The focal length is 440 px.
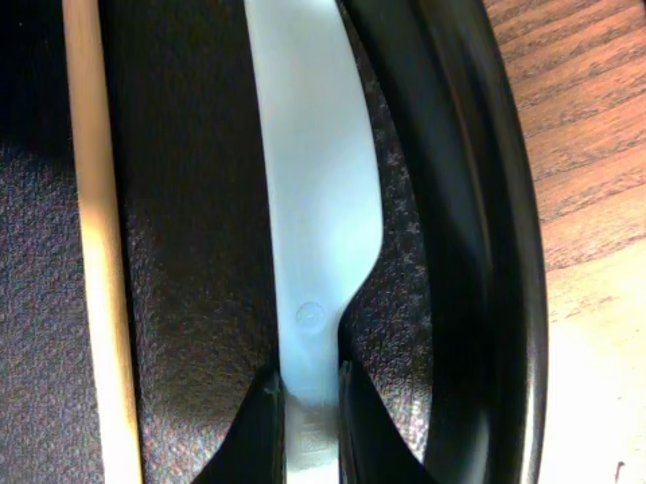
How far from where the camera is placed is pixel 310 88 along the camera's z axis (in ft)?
0.27

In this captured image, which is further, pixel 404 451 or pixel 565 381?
pixel 565 381

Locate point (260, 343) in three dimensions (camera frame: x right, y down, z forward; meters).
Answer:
(-0.013, 0.021, 0.090)

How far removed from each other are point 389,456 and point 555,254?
2.15 inches

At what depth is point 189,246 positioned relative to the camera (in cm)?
8.9

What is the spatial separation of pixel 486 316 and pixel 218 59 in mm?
71

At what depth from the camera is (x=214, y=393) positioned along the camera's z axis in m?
0.09

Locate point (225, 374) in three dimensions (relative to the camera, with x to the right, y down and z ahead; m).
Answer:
(-0.021, 0.028, 0.092)

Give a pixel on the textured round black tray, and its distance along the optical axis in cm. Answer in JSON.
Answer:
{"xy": [482, 202], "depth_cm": 8.1}

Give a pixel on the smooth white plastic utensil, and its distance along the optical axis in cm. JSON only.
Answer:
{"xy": [310, 202], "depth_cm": 8.4}

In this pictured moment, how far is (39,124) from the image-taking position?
0.09 m

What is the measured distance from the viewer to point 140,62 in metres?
0.08

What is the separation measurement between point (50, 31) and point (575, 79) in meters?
0.10

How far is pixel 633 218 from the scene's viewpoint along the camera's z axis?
8.7 cm

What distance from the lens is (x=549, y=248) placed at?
0.09 metres

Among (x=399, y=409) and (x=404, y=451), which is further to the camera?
(x=399, y=409)

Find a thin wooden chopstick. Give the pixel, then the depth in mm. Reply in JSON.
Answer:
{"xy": [98, 242], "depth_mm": 87}

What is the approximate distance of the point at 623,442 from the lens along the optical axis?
0.10 m

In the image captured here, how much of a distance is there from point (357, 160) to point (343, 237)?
1.5 cm
